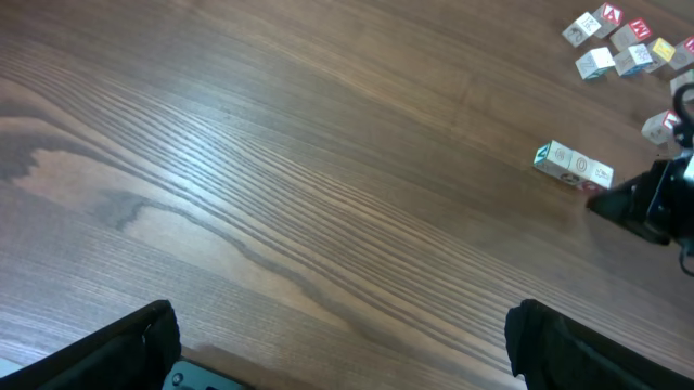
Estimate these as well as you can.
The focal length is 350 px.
Roughly how far is the spot at pixel (337, 223) from the spot at pixel (223, 105) in the actual scene in cm? No need to be exact. Answer in JSON.
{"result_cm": 20}
Checking: how far is the spot at pixel (112, 299) from my camera right now in cm? No need to be exact. Answer in JSON.
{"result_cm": 35}
In three-dimensional space, how far apart are the spot at pixel (220, 251) and the spot at pixel (318, 237) in cm? No need to be exact. Answer in JSON.
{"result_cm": 11}
What depth would a depth sensor at the camera report for the spot at pixel (220, 251) in cm? No need to be exact. Answer in JSON.
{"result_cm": 38}
